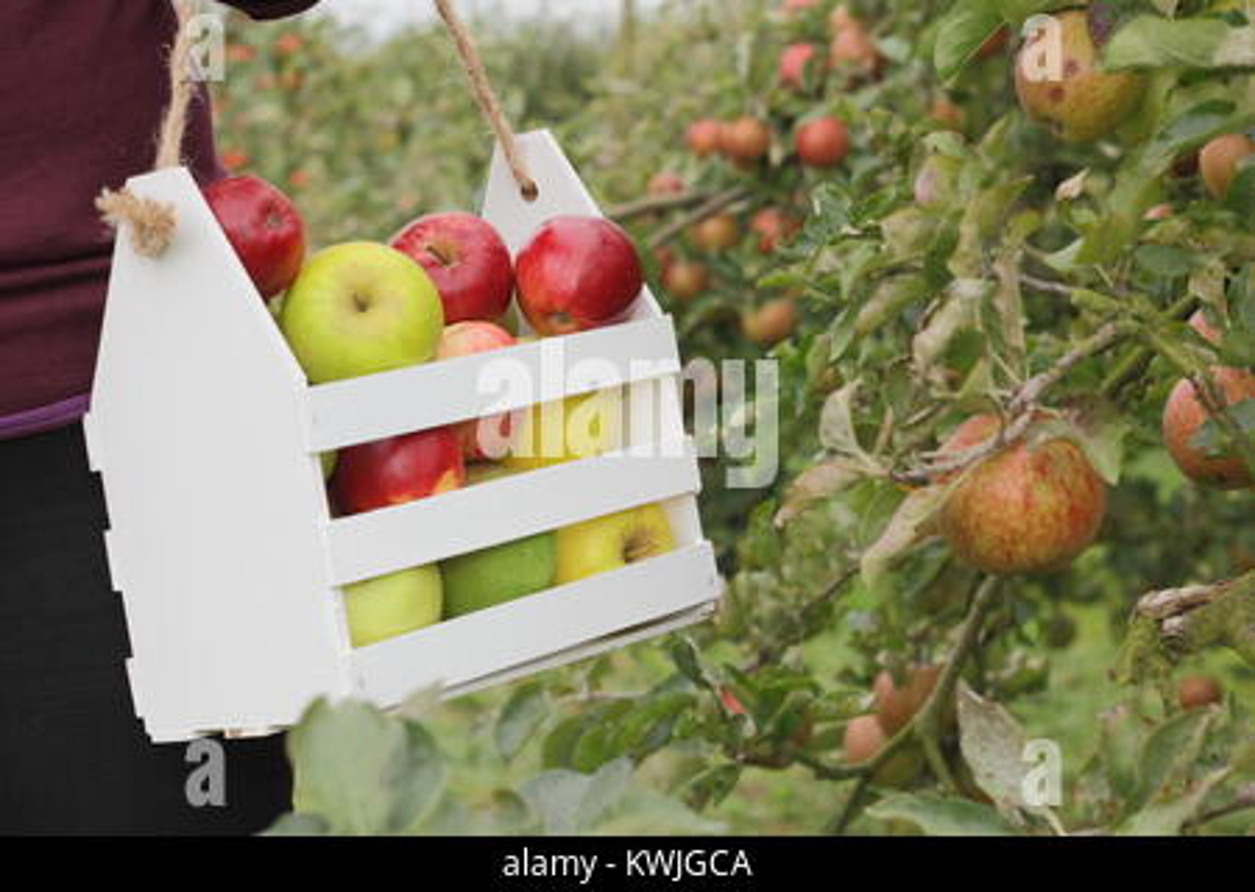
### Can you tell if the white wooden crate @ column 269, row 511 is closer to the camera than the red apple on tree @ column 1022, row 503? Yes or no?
Yes

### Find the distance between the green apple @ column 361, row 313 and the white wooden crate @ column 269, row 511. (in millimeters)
Just about 106 mm.

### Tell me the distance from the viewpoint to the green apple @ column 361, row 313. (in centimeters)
The depth is 131.1 cm.

